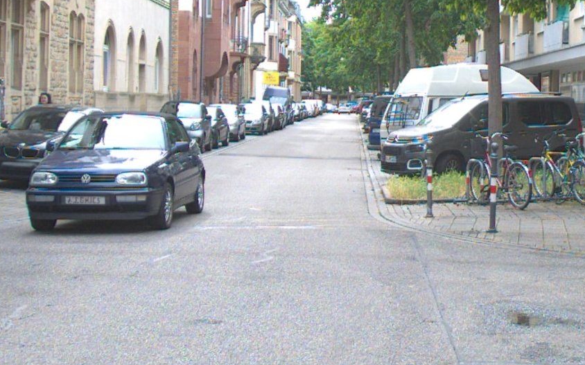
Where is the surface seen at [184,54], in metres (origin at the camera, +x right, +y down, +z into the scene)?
(-5.08, -5.80, 53.74)

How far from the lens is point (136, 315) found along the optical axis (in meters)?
7.97

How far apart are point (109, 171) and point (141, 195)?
486mm

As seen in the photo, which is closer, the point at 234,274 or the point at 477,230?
the point at 234,274

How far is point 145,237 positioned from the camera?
1284cm

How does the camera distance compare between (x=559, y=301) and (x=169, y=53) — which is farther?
(x=169, y=53)

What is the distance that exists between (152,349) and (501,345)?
2.11 metres

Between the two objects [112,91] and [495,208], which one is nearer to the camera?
[495,208]

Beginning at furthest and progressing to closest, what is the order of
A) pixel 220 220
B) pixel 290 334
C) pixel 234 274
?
pixel 220 220
pixel 234 274
pixel 290 334

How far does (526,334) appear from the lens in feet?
23.8

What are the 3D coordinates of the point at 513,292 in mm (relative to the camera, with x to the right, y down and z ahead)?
(1763, 843, 8901)

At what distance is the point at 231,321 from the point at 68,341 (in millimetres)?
1107

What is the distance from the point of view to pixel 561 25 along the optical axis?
4271 centimetres

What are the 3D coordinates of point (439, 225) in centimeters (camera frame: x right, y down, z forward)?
(184, 52, 1405)

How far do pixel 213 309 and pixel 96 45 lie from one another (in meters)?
27.4

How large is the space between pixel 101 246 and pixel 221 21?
4646cm

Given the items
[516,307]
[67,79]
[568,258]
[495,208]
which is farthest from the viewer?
[67,79]

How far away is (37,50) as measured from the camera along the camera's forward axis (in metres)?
27.4

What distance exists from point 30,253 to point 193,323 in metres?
4.42

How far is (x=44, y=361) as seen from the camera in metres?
6.55

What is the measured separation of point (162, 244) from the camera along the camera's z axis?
12101 millimetres

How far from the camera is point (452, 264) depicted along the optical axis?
10.4 metres

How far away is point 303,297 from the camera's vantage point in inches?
336
